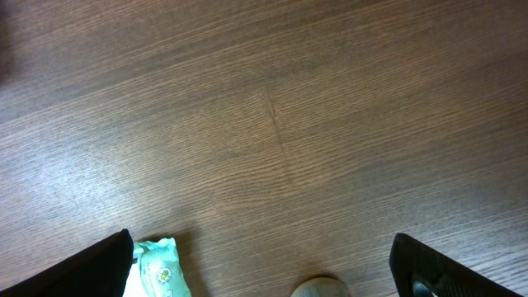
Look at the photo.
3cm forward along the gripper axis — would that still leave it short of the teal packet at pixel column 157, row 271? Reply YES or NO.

YES.

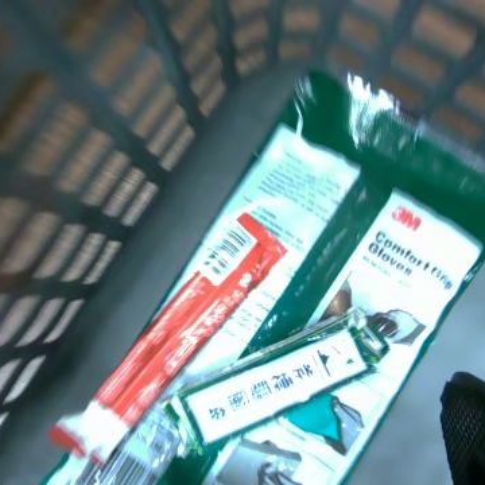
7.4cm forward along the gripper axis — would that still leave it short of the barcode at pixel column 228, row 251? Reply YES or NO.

YES.

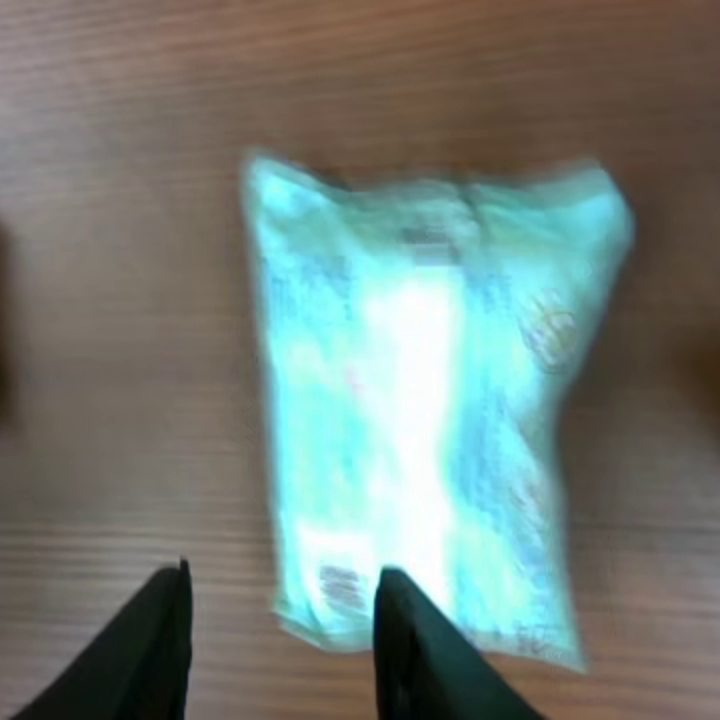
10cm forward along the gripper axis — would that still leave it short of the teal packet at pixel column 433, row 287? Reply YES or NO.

NO.

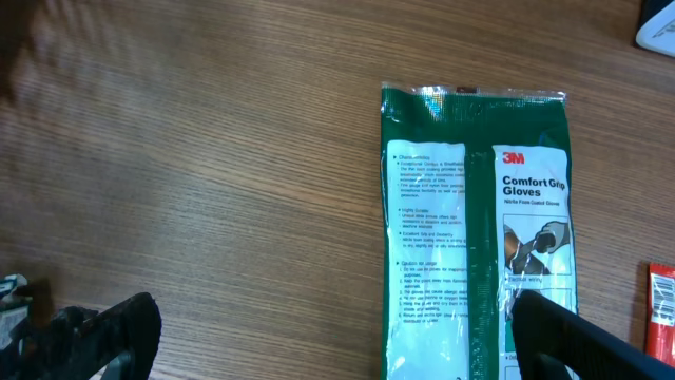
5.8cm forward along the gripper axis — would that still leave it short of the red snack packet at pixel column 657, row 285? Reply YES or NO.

YES.

